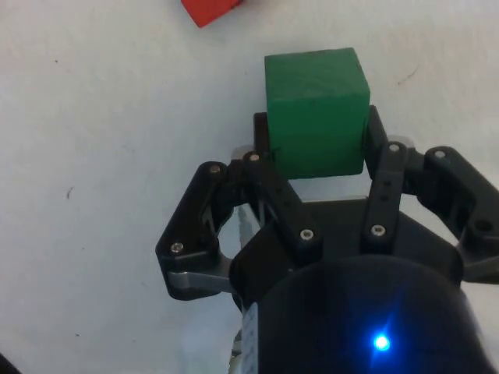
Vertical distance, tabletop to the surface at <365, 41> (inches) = 0
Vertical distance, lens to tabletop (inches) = 13
